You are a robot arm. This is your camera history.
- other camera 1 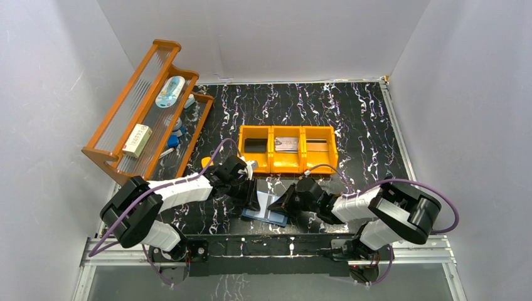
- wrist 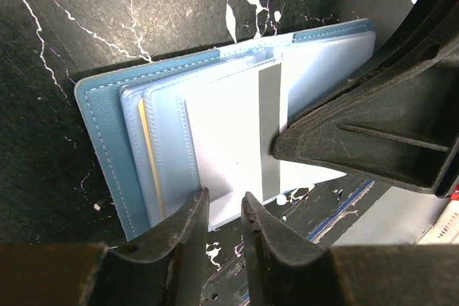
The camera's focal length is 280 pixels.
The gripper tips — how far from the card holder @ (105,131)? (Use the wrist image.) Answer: 6.7 cm
